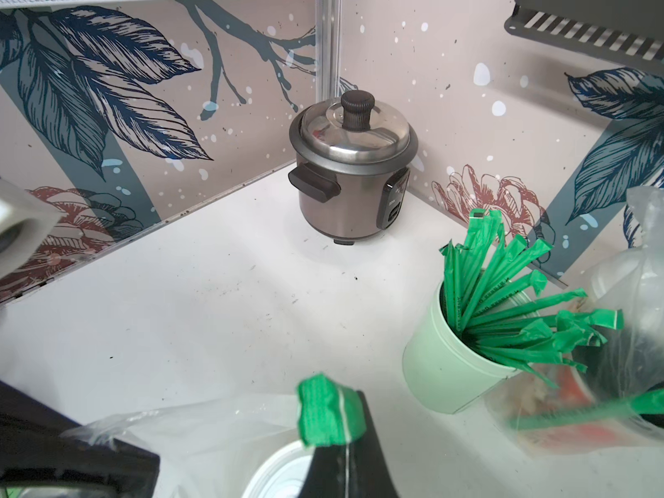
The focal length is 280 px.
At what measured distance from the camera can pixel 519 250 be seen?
0.910ft

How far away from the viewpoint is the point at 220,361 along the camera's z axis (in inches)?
15.40

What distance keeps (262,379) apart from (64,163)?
0.437 metres

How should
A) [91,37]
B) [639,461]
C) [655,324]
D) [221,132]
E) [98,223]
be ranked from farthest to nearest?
[221,132], [98,223], [91,37], [639,461], [655,324]

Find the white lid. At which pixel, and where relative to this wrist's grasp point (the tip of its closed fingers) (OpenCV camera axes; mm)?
[279, 474], offset (-63, 181, 218)

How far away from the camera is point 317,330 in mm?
422

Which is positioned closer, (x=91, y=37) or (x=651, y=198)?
(x=651, y=198)

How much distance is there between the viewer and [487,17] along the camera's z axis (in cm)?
42.2

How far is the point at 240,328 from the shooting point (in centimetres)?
42.1

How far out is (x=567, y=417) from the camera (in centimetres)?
24.6

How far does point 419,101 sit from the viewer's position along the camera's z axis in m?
0.567

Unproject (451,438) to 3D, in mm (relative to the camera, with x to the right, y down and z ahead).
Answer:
(149, 219, 340)

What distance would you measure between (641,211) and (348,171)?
29.5cm

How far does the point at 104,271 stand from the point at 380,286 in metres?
0.452

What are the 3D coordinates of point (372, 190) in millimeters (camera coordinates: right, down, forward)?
(63, -84, 424)

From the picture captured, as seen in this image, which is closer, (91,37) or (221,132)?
(91,37)

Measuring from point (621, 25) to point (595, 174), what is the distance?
256 mm

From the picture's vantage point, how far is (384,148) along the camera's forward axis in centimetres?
39.5
